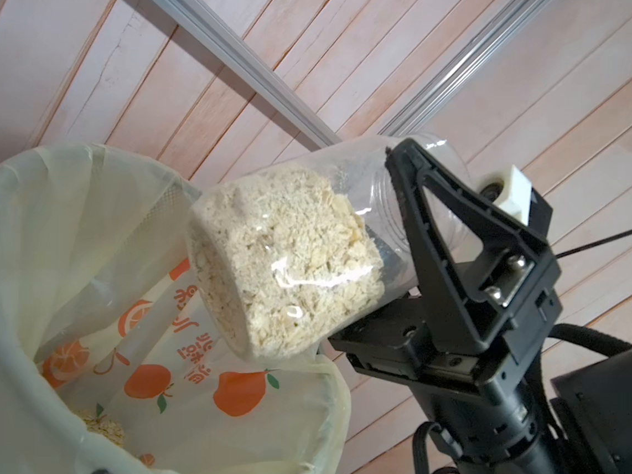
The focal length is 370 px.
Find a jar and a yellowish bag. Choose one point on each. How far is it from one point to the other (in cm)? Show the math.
Jar: pixel (300, 253), depth ~ 14.5 cm
Yellowish bag: pixel (71, 281), depth ~ 30.1 cm
Offset in the image plane ~ 18.9 cm
Depth offset = 30.1 - 14.5 = 15.6 cm
Distance = sqrt(offset in the image plane**2 + depth offset**2) = sqrt(18.9**2 + 15.6**2) = 24.5 cm
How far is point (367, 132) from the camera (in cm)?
71.9
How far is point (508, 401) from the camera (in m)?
0.139
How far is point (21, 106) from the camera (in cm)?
40.8
